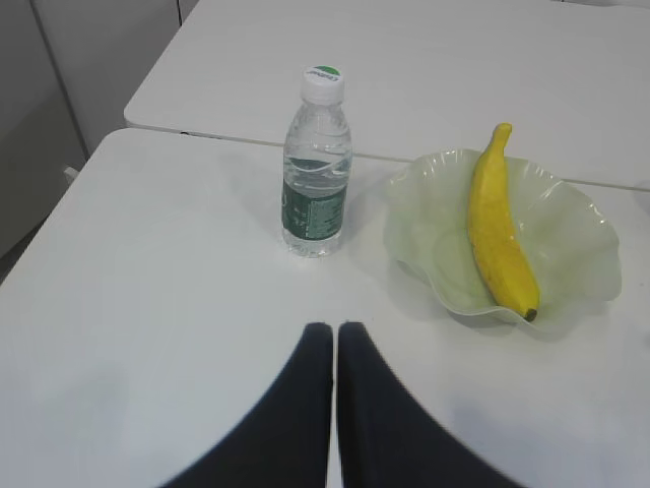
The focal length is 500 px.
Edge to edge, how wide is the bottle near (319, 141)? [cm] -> 5.5 cm
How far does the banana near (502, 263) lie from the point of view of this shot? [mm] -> 436 mm
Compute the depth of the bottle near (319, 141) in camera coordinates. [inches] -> 15.3 in
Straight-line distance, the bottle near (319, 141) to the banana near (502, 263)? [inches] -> 7.6 in
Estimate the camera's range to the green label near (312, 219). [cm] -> 42.8 cm
